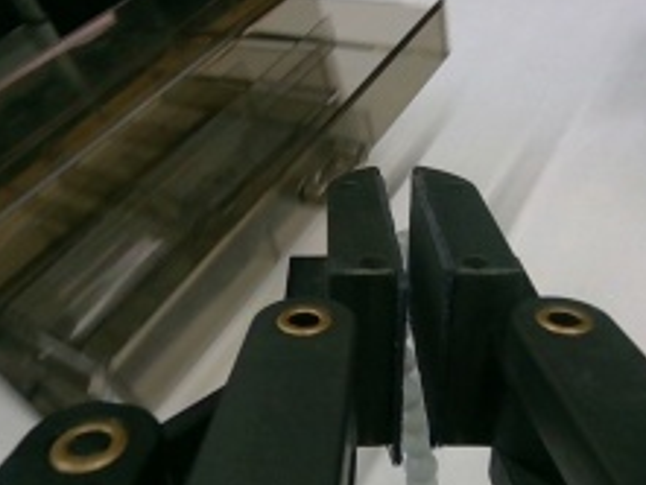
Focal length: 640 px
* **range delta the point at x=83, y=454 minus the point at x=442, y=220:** -3.2 cm
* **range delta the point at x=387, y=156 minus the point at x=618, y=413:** 32.2 cm
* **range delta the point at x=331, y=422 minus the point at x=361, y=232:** -3.2 cm
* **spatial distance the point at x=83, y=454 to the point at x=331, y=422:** 2.4 cm
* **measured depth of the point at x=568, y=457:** 6.1 cm
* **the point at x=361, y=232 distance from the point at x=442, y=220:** 1.2 cm
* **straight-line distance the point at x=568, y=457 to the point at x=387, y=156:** 33.0 cm
